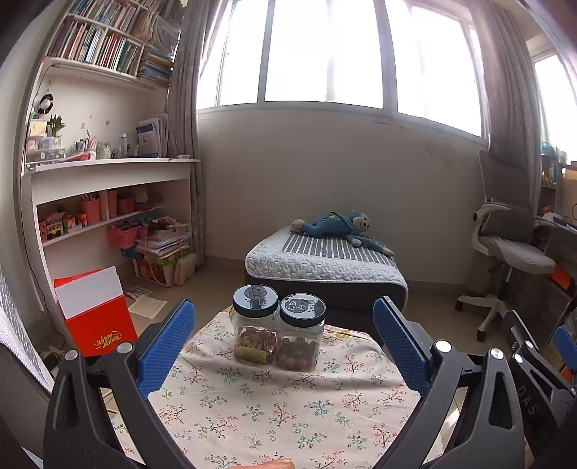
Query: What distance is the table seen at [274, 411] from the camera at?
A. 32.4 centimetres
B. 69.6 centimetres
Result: A
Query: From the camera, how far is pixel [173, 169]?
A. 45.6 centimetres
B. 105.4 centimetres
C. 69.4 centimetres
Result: B
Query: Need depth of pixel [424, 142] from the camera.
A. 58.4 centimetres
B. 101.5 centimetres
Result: B
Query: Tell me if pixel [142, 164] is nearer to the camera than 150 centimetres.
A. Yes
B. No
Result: A
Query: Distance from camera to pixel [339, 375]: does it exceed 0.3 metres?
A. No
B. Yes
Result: B
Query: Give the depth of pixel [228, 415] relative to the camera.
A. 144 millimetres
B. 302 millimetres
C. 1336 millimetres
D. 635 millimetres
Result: B
